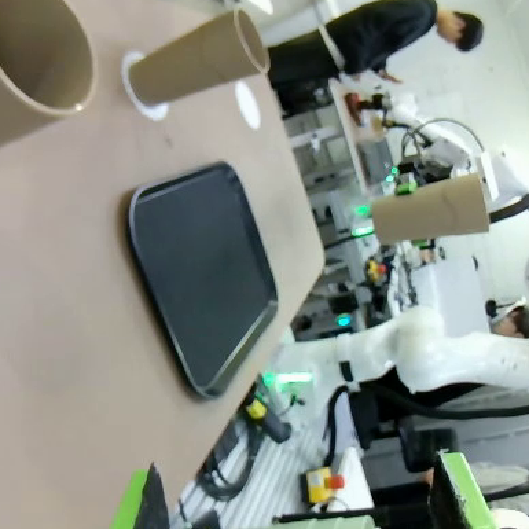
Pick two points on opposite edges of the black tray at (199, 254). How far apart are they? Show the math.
Real size ≈ 26.1 cm
Opposite edges: (175, 180), (237, 368)
Size in pixels = sqrt((237 - 175)^2 + (368 - 180)^2) = 198 px
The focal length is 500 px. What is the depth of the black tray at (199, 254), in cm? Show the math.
Distance = focal length * real size / size in pixels = 500 * 26.1 / 198 = 65.9 cm
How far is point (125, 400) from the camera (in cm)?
46.2
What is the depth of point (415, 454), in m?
3.155
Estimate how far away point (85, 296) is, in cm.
44.3
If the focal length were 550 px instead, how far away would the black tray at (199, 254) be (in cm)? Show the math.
Distance = focal length * real size / size in pixels = 550 * 26.1 / 198 = 72.5 cm
